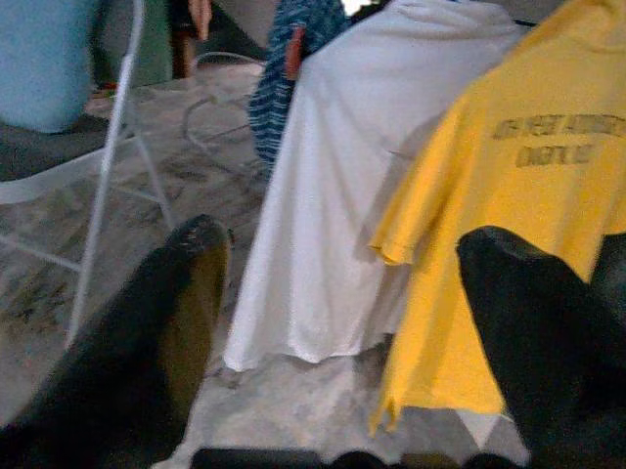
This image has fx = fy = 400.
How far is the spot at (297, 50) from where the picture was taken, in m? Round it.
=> 0.48 m
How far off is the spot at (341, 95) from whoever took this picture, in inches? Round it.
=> 20 in
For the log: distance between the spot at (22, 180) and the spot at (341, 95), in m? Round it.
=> 0.62 m
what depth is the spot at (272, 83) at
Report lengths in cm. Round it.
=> 56 cm
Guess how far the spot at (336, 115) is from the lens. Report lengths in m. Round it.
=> 0.52 m
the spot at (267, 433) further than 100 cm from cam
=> No
